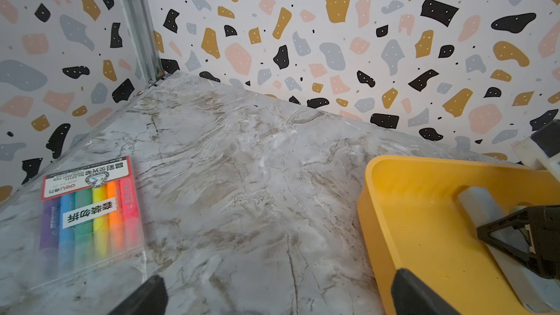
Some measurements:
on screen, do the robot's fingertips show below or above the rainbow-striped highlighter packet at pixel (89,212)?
The robot's fingertips appear below the rainbow-striped highlighter packet at pixel (89,212) in the image.
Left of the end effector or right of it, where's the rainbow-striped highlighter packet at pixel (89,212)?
My answer: left.
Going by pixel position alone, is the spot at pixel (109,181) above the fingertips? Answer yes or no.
Yes.
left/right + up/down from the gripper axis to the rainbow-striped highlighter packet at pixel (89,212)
It's 20.5 centimeters to the left and 7.5 centimeters down.
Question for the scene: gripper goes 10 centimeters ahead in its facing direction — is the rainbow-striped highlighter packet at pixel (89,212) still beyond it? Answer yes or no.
yes
